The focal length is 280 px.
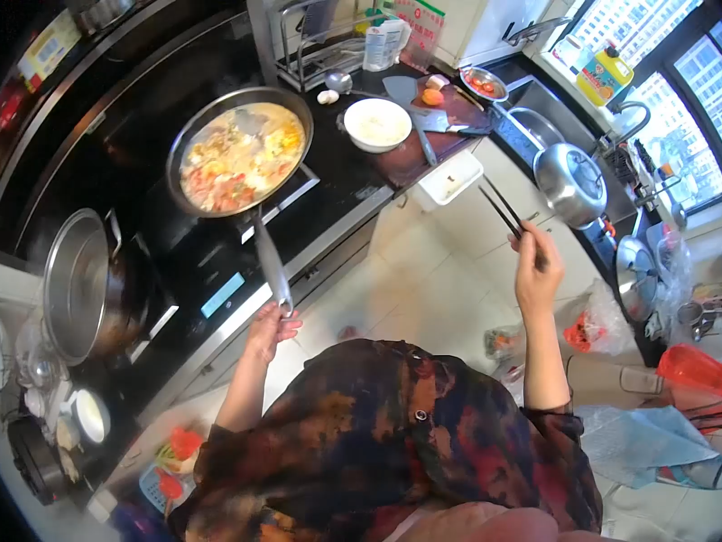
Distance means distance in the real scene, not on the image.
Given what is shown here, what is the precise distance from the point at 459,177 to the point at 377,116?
35.2 cm

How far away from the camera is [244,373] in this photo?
40.8 centimetres

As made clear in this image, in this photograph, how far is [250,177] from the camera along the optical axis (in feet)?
1.652

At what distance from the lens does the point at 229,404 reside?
1.237 feet

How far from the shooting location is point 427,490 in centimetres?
16.2

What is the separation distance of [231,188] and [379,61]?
59.8 cm

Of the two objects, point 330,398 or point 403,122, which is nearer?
point 330,398

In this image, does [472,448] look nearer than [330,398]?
Yes

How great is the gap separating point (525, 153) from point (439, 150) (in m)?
0.317

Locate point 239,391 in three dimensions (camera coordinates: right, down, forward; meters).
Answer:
(-0.202, 0.192, 0.391)

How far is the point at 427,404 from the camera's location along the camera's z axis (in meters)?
0.260

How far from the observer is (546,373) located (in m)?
0.302

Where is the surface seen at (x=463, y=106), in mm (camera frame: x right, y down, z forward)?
(285, -482, 663)

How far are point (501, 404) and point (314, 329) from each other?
3.510 ft

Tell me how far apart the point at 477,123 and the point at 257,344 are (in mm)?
764

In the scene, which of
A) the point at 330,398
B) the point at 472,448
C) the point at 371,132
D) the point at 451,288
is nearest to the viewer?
the point at 472,448

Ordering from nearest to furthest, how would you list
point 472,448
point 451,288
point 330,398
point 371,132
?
point 472,448
point 330,398
point 371,132
point 451,288

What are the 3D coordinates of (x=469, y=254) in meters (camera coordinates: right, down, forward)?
(0.555, -0.090, 1.355)

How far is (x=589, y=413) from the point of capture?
1.869 ft

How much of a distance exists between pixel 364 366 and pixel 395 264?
1052mm

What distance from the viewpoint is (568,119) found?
2.494 ft

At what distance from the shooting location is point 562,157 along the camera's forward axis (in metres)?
0.602
